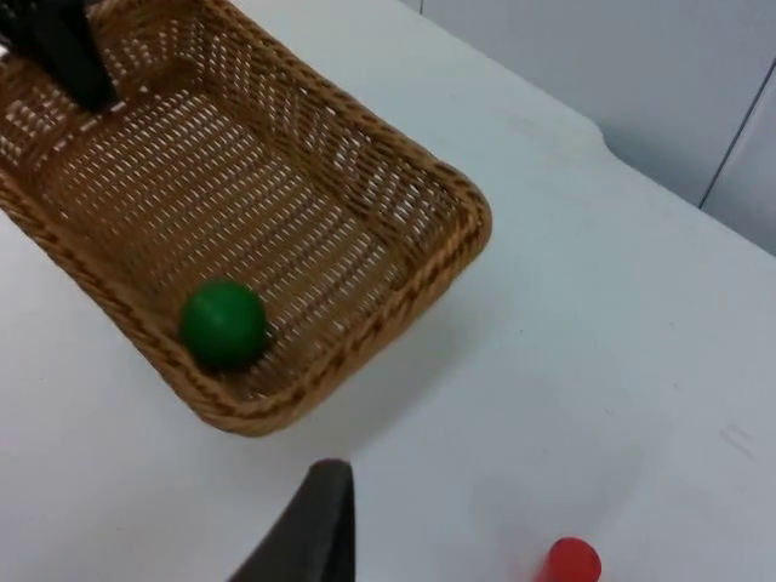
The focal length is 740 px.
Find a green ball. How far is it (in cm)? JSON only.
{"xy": [224, 334], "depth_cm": 44.5}
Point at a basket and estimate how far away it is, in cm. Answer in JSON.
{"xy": [233, 166], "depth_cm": 56.3}
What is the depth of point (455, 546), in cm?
46.5
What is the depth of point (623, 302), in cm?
61.2
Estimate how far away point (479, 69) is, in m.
0.826
